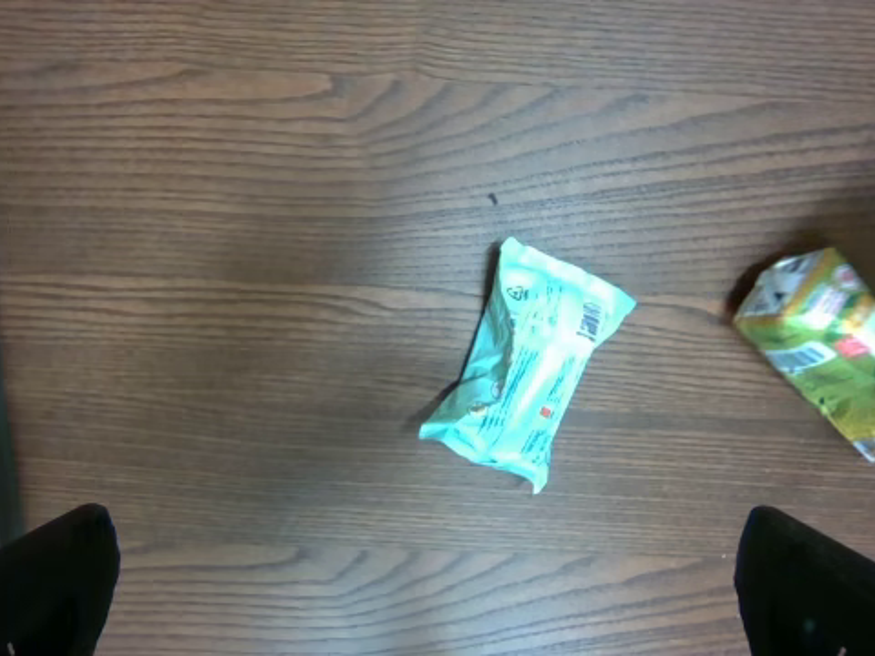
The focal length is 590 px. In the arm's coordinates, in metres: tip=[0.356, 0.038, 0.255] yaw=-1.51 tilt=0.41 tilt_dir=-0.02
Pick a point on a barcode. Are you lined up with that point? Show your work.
Barcode: pixel (813, 354)
Where the gripper would land: (401, 363)
Error right in the image: about 0.223 m
Error up in the image: about 0.010 m
Image right, in the arm's axes = (cos(yaw), sin(yaw)) = (cos(-1.51), sin(-1.51)) = (0.061, -0.998)
Image up, in the arm's axes = (-sin(yaw), cos(yaw)) = (0.998, 0.061)
Move = error right * image right + error up * image up = 0.223 * (0.061, -0.998) + 0.010 * (0.998, 0.061) = (0.024, -0.222) m
Target = tip + move = (0.356, 0.038) + (0.024, -0.222) = (0.380, -0.184) m
Distance to move = sqrt(0.024^2 + (-0.222)^2) = 0.223 m
Lined up (within 0.02 m)? 0.223 >= 0.02, so no
